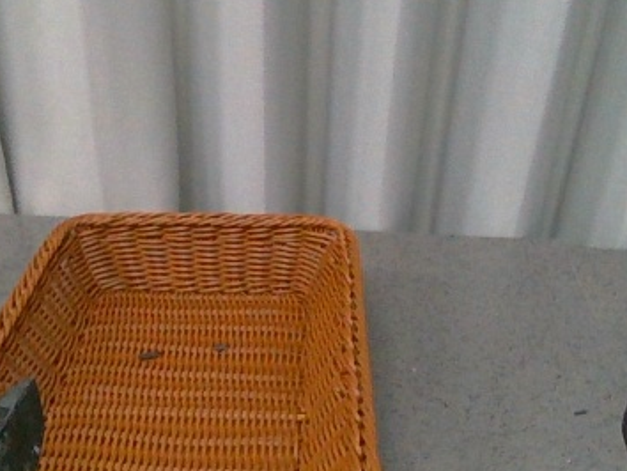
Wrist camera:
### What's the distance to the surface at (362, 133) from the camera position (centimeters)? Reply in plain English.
Relative to the camera, the surface at (362, 133) sits at a depth of 68.5 centimeters.

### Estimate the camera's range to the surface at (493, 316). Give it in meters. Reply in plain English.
In this image, the depth of the surface at (493, 316) is roughly 0.601 meters.

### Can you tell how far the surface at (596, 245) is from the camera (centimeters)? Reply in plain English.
The surface at (596, 245) lies at roughly 73.1 centimeters from the camera.

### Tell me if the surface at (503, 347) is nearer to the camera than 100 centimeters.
yes

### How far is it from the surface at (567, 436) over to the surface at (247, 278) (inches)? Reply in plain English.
The surface at (247, 278) lies at a distance from the surface at (567, 436) of about 10.6 inches.

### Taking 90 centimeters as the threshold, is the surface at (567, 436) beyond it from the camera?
no

